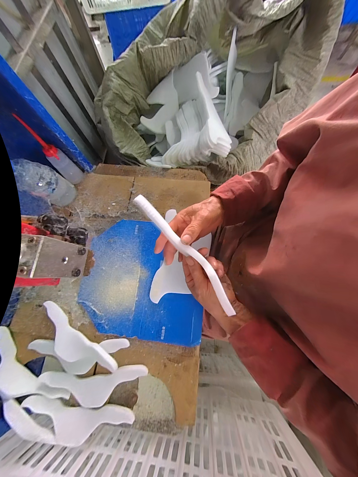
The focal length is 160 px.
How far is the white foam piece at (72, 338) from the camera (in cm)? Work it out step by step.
Endpoints: (43, 303), (115, 370)
True span ~ 23.6 cm
Apparent span = sqrt((115 - 43)**2 + (370 - 303)**2) = 98 px
Distance = focal length * true span / apparent span = 160 * 23.6 / 98 = 38.5 cm
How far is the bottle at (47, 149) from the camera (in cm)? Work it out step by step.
Endpoints: (12, 113), (80, 181)
True span ~ 26.5 cm
Apparent span = sqrt((80 - 12)**2 + (181 - 113)**2) = 96 px
Distance = focal length * true span / apparent span = 160 * 26.5 / 96 = 44.2 cm
